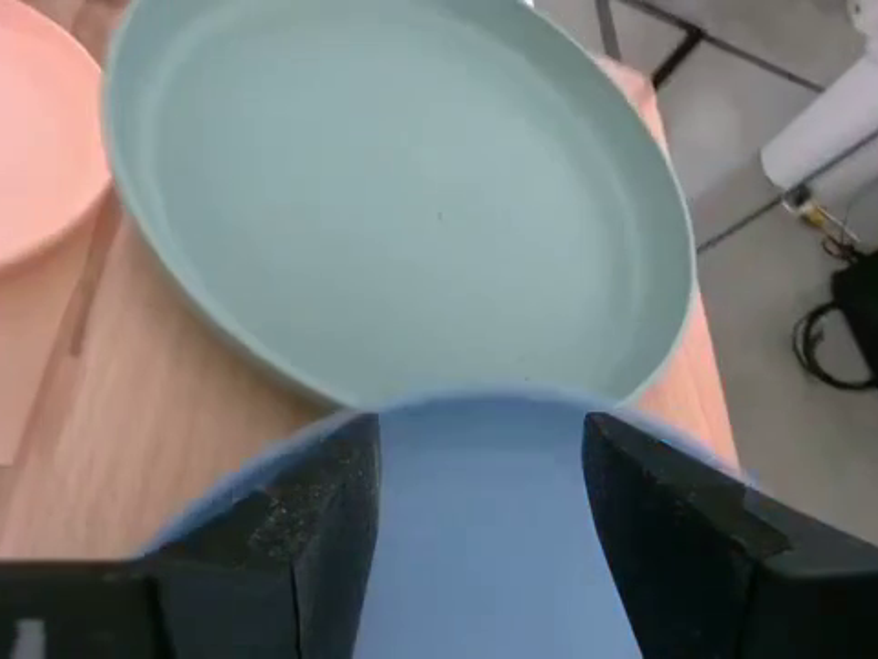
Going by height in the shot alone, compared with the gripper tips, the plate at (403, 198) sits higher.
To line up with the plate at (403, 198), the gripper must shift left.
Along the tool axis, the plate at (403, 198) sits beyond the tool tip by 110 mm.
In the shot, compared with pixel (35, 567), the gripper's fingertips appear higher.
